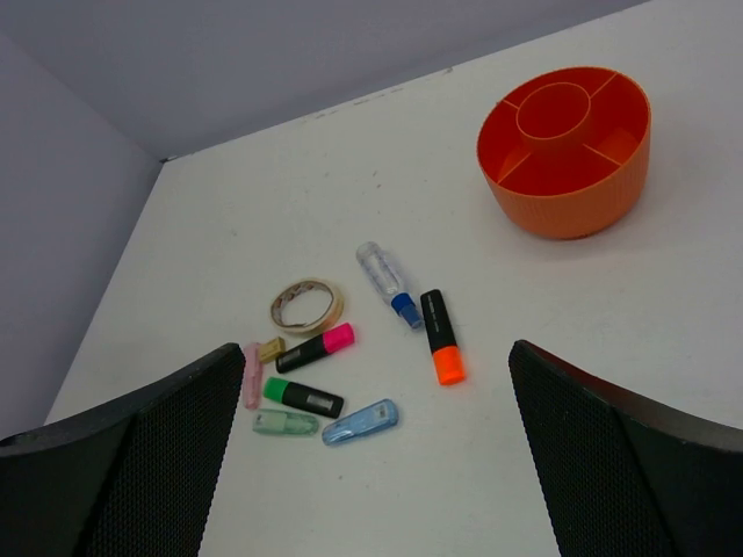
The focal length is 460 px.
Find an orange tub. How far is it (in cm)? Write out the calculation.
Pixel: (563, 145)
Endpoints: (477, 153), (648, 153)
Size in the image = 648 - 477 = 171 px
True size ≈ 14.8 cm
Depth = focal length * true size / size in the image = 460 * 14.8 / 171 = 39.8 cm
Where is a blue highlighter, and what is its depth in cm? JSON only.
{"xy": [375, 418], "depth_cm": 44.8}
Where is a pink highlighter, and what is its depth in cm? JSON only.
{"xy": [339, 337], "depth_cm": 51.5}
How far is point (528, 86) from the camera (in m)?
0.44
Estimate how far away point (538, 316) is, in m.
0.43
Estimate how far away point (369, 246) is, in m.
0.56
